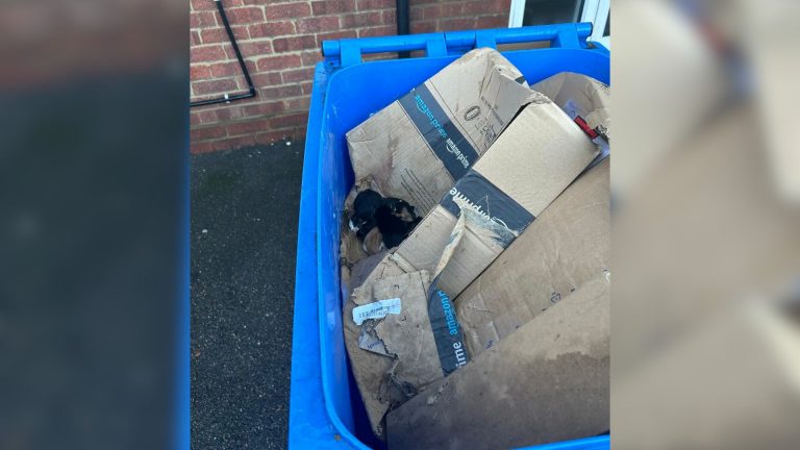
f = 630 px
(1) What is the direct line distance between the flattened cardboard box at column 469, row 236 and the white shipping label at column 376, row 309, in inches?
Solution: 7.9 in
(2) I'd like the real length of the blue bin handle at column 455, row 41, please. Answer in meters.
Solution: 0.566 m
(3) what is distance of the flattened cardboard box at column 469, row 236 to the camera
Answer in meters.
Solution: 1.046 m
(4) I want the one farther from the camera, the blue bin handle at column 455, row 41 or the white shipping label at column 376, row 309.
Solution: the blue bin handle
